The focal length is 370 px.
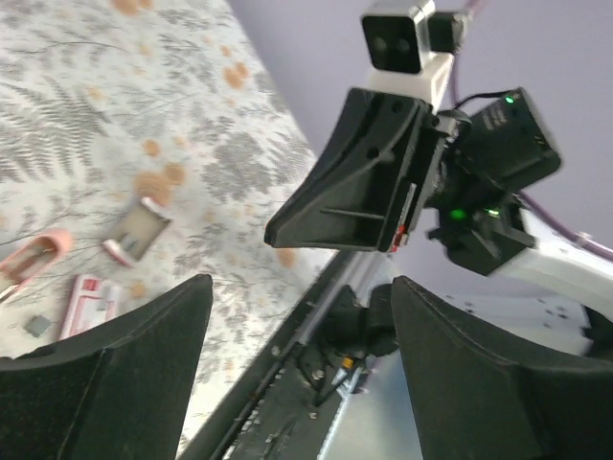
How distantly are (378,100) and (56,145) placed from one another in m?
0.313

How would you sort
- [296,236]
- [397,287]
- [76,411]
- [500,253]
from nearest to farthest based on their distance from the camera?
[76,411], [397,287], [296,236], [500,253]

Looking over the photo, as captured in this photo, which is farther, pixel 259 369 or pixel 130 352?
pixel 259 369

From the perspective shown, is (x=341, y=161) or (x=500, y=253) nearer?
(x=341, y=161)

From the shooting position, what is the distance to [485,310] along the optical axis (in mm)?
459

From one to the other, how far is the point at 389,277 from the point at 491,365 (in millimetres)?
757

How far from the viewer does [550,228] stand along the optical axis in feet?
1.177

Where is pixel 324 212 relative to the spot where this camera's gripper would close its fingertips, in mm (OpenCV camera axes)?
(13, -32, 69)

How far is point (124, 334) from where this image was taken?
8.6cm

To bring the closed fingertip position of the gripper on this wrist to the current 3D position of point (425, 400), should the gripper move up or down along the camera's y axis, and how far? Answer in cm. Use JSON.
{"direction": "down", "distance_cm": 2.8}

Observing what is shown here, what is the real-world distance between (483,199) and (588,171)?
1.419ft

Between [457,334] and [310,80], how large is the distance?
28.38 inches

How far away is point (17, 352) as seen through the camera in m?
0.285

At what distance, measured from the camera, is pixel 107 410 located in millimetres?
72

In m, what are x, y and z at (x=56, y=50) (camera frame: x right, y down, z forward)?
(-0.266, -0.195, 0.388)

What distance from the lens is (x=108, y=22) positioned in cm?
45.3

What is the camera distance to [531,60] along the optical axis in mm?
577

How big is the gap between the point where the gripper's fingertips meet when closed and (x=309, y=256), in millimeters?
467

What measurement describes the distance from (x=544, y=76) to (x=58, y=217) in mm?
687

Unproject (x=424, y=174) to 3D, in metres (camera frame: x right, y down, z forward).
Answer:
(0.076, -0.039, 0.243)

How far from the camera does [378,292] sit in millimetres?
525

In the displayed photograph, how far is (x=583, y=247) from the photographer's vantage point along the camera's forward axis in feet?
1.188

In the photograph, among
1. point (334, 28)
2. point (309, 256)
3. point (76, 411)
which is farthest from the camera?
point (334, 28)

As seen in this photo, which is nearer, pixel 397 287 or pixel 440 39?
pixel 397 287

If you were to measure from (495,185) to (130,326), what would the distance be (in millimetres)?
284

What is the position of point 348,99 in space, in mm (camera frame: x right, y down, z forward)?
(26, -91, 249)

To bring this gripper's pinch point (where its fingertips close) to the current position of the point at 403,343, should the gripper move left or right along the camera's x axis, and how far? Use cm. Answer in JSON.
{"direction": "right", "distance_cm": 3.7}
